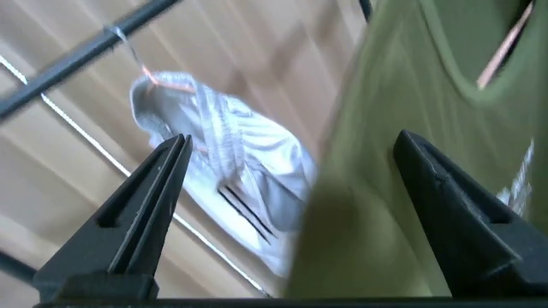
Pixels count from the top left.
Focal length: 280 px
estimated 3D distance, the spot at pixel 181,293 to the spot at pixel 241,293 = 23 cm
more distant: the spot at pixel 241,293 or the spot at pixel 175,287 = The spot at pixel 241,293
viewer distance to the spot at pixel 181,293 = 89 cm
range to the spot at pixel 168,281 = 85 cm
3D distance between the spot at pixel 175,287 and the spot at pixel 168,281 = 4 cm
